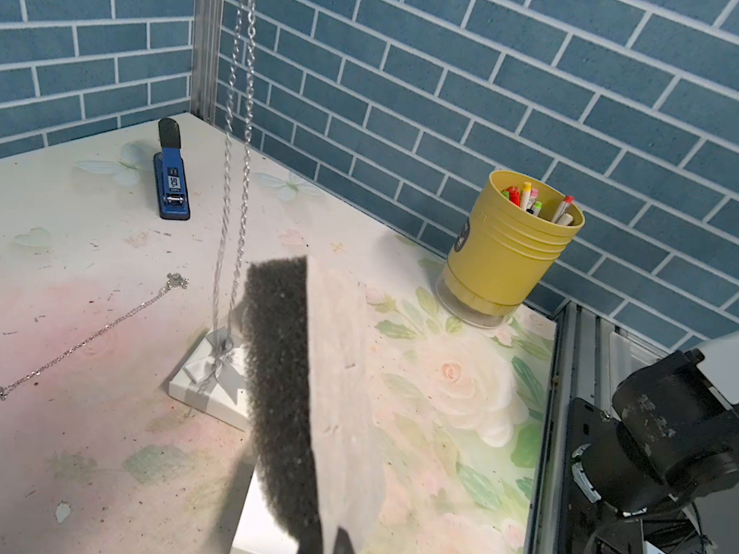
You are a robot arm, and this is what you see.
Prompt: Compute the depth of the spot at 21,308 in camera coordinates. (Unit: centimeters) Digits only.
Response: 33.9

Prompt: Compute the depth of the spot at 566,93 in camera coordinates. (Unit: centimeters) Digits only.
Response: 57.2

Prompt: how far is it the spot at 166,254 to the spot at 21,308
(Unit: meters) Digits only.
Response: 0.145

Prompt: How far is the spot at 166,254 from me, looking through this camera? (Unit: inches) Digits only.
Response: 17.7

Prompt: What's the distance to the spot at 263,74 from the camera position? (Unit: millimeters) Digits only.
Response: 719

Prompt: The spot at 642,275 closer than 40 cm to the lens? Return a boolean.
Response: false

